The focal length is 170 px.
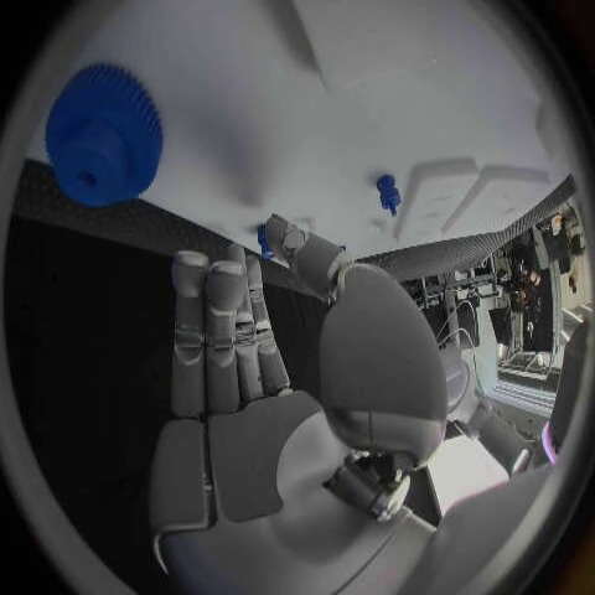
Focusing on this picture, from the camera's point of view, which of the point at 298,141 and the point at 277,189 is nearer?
the point at 298,141

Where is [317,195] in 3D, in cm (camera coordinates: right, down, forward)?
(1.8, -6.0, 11.2)

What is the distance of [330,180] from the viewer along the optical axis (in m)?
0.098

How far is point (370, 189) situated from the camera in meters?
0.106

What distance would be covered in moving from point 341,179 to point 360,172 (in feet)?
0.042

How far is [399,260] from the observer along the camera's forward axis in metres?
0.305

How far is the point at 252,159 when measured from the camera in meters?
0.078

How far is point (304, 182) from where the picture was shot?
0.100m

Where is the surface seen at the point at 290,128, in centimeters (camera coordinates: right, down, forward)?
(-0.1, -6.4, 6.3)

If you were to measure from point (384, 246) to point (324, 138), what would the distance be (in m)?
0.187

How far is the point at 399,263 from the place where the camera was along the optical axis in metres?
0.327

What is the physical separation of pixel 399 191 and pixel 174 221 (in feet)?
0.607

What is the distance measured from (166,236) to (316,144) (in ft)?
0.496

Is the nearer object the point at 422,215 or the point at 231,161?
the point at 231,161

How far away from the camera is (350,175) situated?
0.094 meters

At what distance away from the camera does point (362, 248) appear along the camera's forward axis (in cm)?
22.1

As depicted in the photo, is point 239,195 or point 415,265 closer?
point 239,195

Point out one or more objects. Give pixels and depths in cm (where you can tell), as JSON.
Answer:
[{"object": "blue gear", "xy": [105, 135]}, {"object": "blue peg", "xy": [389, 191], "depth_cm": 9.1}]
